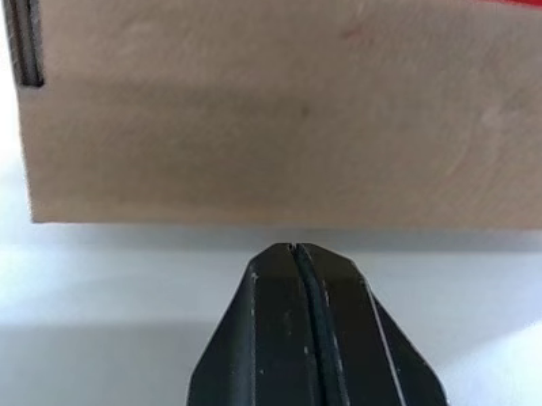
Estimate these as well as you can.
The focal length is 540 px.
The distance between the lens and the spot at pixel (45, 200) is 10.5 cm.
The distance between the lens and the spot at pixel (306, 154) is 9.8 cm.
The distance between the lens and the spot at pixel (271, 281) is 7.4 cm.
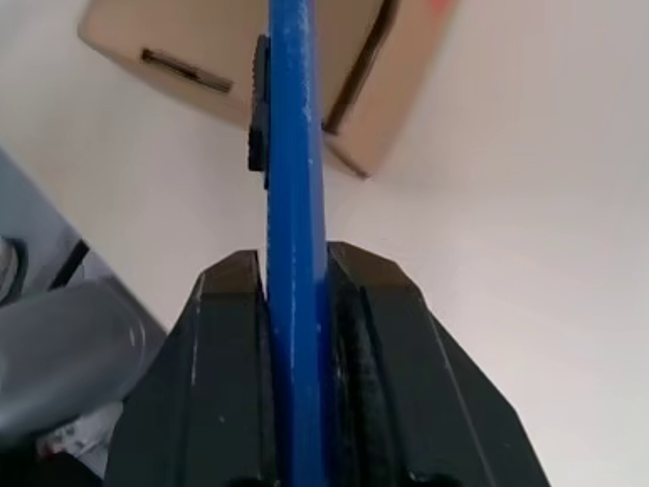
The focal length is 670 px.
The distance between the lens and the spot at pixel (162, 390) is 6.4 cm.
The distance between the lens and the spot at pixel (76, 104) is 26.5 cm.
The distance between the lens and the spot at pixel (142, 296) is 24.6 cm.
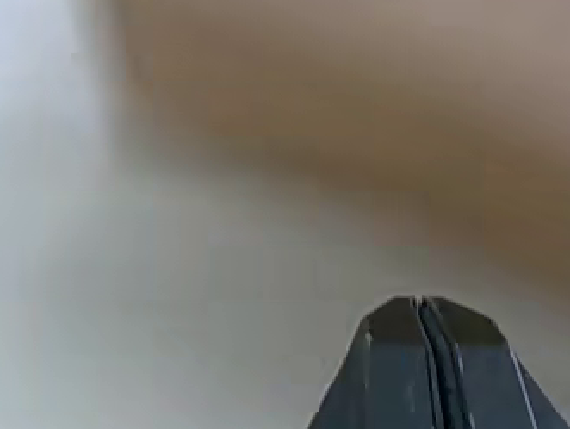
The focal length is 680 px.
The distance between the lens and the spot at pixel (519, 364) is 6.8 cm.
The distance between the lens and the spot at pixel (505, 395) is 6.4 cm.
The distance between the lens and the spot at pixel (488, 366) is 6.8 cm.
